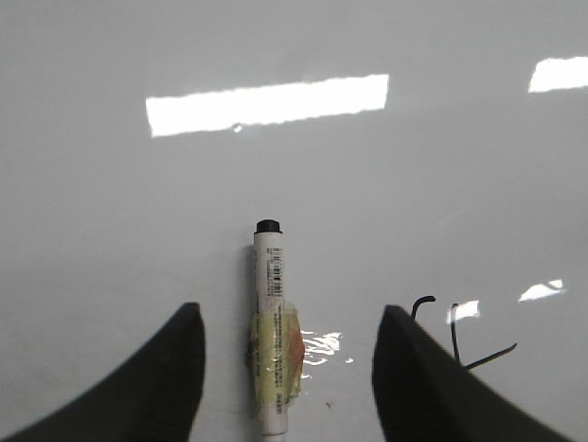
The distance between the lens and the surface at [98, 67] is 27 cm.
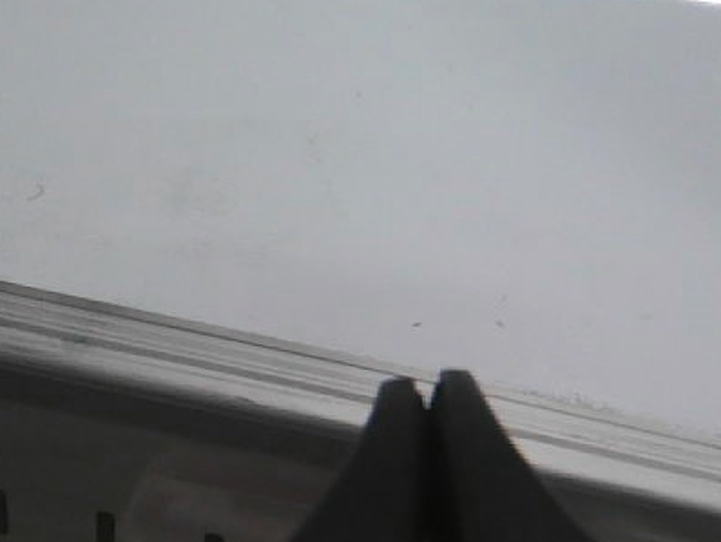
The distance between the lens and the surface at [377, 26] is 25 cm.
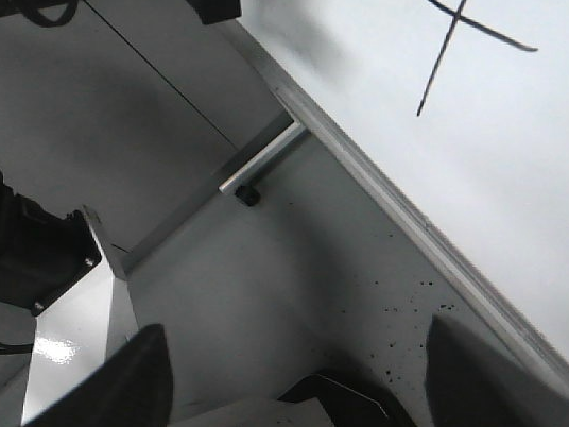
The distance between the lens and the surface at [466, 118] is 25 cm.
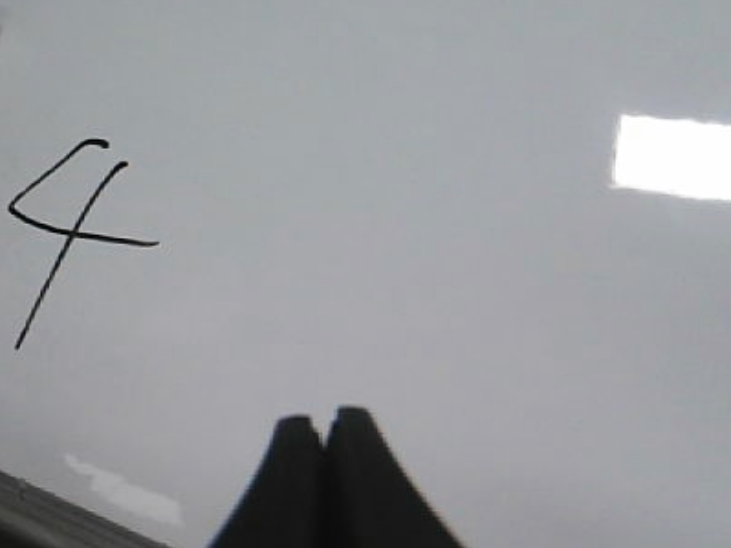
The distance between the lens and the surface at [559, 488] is 29 cm.
